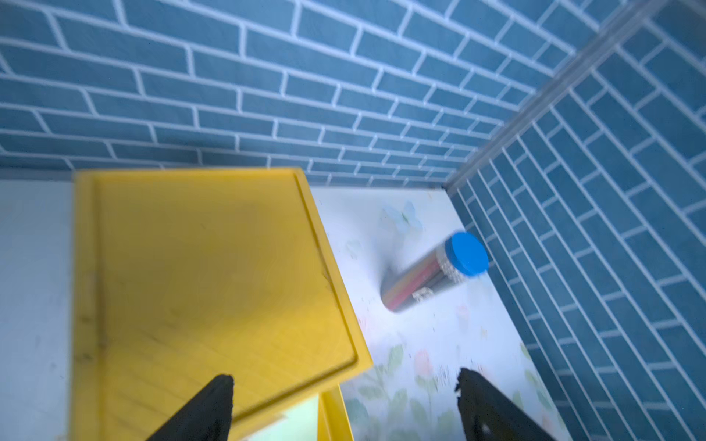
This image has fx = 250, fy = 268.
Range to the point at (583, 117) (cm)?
52.3 cm
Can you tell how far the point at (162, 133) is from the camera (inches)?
15.8 in
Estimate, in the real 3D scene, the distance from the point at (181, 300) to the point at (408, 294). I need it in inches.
13.9 in
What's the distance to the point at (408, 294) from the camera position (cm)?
43.9 cm
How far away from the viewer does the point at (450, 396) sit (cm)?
47.1 cm
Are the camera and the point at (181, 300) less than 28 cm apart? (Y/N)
Y
